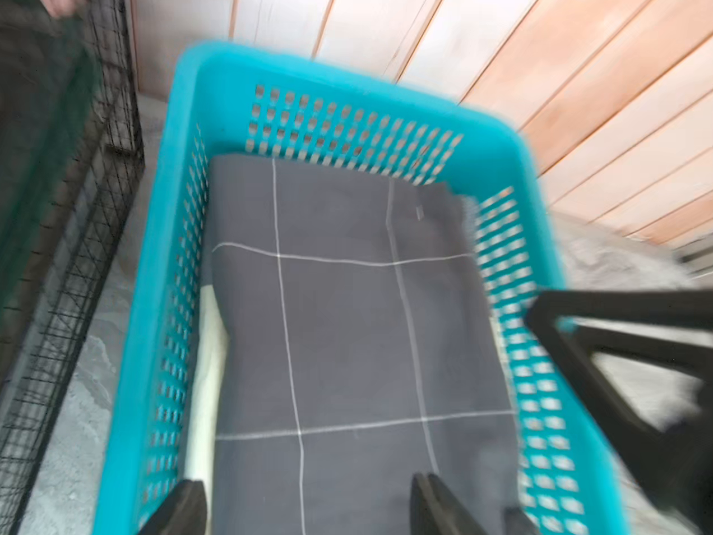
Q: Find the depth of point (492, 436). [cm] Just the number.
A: 23.5
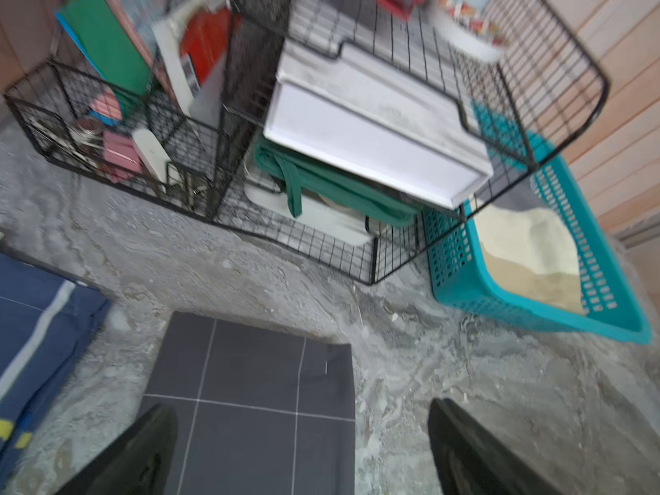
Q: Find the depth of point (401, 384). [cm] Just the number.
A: 31.4
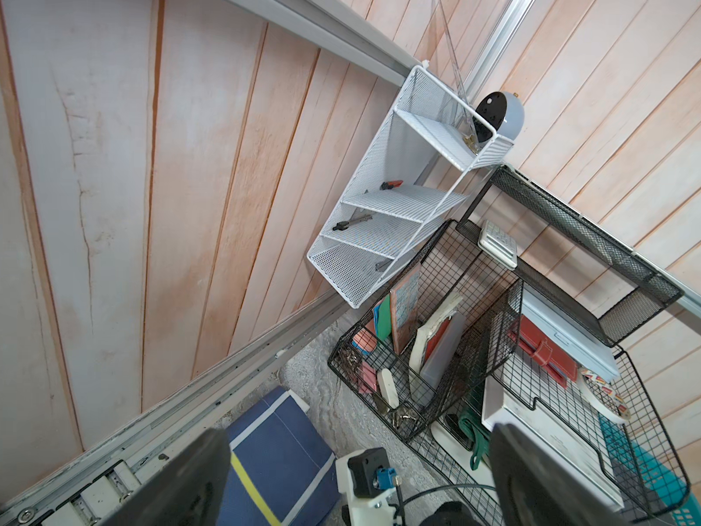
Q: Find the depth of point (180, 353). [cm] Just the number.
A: 39.9
